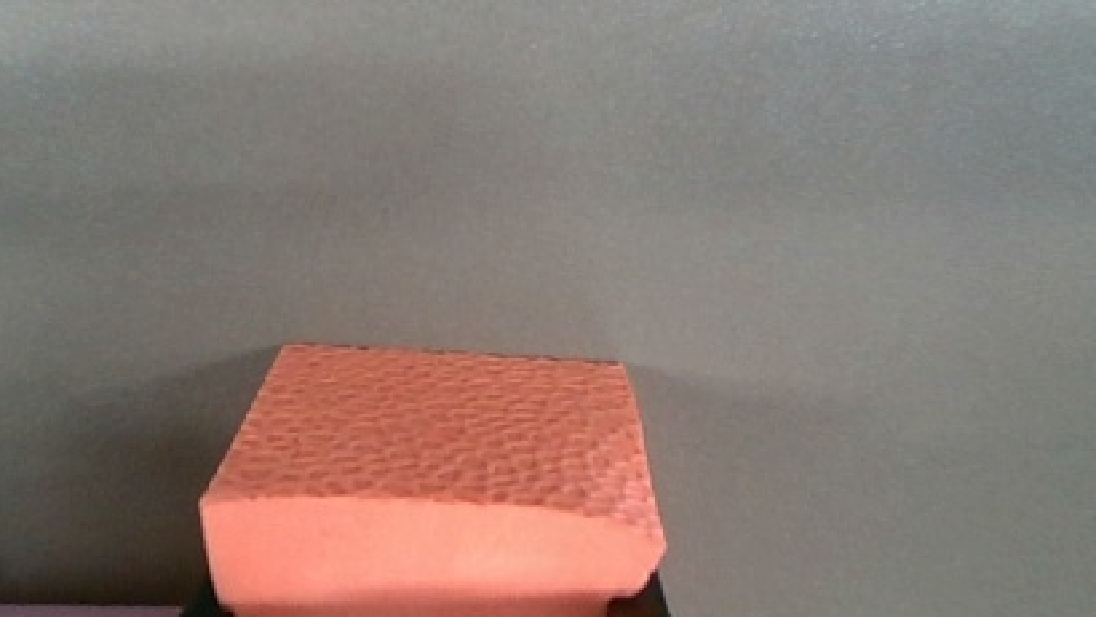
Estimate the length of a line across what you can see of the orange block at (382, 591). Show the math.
Actual size ≈ 5.3 cm
Opposite edges: (220, 591), (632, 591)
Size in the image = 632 - 220 = 412 px
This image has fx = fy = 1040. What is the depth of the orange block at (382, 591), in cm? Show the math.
Distance from the camera = focal length * actual size / size in the image = 1040 * 5.3 / 412 = 13.4 cm
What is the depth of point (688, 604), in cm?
19.5
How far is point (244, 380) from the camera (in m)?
0.184
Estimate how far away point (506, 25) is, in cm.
17.5
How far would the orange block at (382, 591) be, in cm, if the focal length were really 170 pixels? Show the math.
Distance from the camera = focal length * actual size / size in the image = 170 * 5.3 / 412 = 2.2 cm
